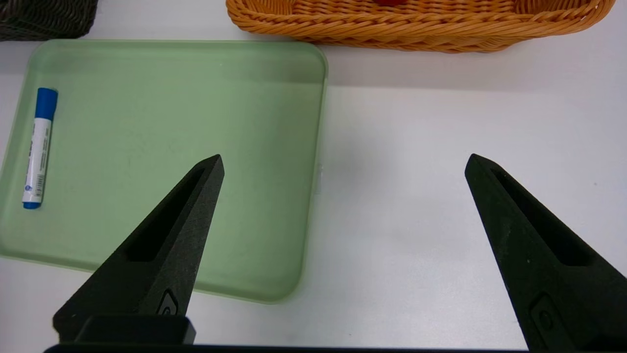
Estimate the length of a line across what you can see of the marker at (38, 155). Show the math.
Physical span ~ 14.5 cm
Edges: (31, 209), (48, 88)
Span in pixels = sqrt((48 - 31)**2 + (209 - 88)**2) = 122 px
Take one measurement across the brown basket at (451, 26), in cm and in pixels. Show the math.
Physical span ~ 26.4 cm
Edges: (238, 26), (590, 26)
Span in pixels = 590 - 238 = 352 px
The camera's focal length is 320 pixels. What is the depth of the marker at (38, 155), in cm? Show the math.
Depth = focal length * physical span / span in pixels = 320 * 14.5 / 122 = 38.0 cm
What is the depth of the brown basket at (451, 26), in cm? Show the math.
Depth = focal length * physical span / span in pixels = 320 * 26.4 / 352 = 24.0 cm
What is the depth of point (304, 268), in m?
0.311
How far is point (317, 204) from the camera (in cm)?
32.0
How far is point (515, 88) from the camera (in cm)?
30.7
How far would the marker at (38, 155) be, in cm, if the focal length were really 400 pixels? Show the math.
Depth = focal length * physical span / span in pixels = 400 * 14.5 / 122 = 47.5 cm
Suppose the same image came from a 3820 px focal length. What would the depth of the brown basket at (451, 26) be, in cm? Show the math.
Depth = focal length * physical span / span in pixels = 3820 * 26.4 / 352 = 286.5 cm
